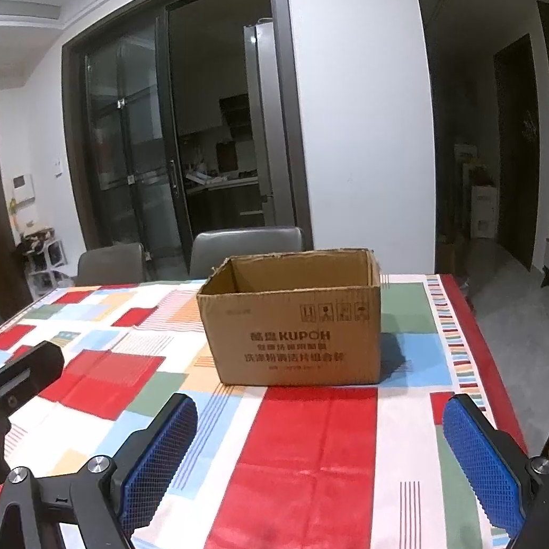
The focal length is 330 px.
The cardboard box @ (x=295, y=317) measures 0.229 m across.
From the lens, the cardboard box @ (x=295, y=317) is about 0.398 m away.
